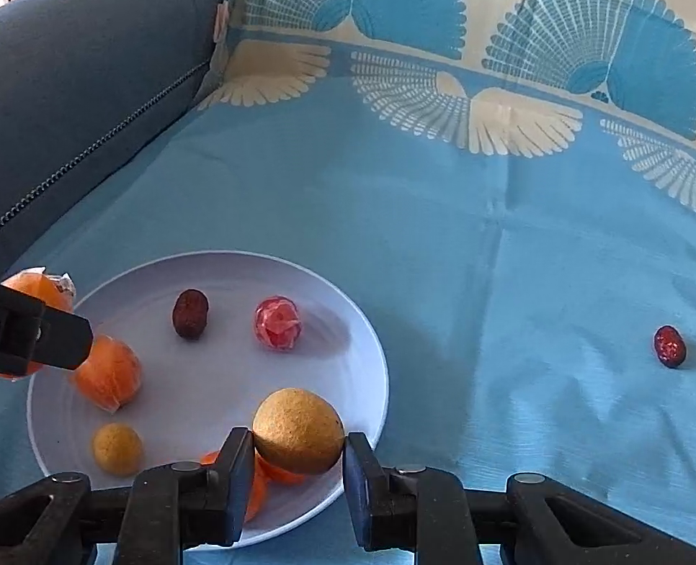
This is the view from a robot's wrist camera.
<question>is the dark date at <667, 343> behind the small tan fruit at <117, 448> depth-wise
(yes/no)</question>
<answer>Yes.</answer>
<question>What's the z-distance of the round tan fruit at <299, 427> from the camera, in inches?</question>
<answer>Roughly 5.2 in from the viewpoint.</answer>
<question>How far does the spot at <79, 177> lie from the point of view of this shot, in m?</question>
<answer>0.421 m from the camera.</answer>
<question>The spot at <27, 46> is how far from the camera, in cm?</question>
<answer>I'd say 35.4 cm.</answer>
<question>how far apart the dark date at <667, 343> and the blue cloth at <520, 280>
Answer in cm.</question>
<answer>Somewhere around 11.9 cm.</answer>
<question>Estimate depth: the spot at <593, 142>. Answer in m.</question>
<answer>0.534 m, roughly.</answer>
